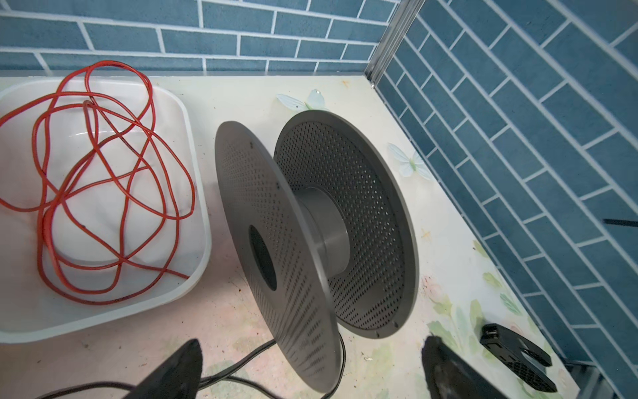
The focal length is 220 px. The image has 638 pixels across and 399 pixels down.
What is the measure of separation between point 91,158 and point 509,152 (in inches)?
25.78

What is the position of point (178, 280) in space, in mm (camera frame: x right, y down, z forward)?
(-147, 64, 250)

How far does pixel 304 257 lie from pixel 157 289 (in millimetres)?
215

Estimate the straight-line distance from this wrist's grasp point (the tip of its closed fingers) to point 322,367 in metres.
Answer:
0.04

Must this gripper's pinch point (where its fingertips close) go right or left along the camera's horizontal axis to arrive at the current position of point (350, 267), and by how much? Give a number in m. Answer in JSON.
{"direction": "right", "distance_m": 0.033}

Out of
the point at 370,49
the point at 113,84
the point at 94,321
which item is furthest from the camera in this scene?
the point at 370,49

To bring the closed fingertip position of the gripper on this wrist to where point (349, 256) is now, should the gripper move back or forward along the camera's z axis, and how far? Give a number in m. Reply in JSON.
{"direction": "forward", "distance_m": 0.084}

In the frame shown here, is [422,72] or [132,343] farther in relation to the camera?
[422,72]

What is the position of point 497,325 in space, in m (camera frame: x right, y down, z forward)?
(0.283, 0.150, 0.337)

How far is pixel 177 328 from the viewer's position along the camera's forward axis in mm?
233

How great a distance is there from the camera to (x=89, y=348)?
0.20 meters

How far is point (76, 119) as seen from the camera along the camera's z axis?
0.27 meters

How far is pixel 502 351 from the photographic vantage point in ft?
1.06

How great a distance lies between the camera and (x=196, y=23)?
0.36m

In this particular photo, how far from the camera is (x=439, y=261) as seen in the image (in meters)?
0.38

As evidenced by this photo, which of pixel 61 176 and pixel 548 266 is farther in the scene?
pixel 548 266

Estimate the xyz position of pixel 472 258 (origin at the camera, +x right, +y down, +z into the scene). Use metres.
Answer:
(0.300, 0.070, 0.413)

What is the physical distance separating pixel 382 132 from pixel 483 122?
0.19m

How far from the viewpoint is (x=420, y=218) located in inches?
16.29

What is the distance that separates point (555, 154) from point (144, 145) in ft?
2.01

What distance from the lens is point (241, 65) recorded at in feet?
1.47

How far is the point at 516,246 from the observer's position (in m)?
0.45

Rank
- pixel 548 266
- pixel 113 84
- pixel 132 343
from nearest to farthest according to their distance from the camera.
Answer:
pixel 132 343 < pixel 113 84 < pixel 548 266

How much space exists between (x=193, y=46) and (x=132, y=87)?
0.18 meters

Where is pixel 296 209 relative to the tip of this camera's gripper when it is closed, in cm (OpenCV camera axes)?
(-0.5, -5.4, 0.6)

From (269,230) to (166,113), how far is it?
244 millimetres

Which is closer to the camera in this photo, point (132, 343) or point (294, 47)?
point (132, 343)
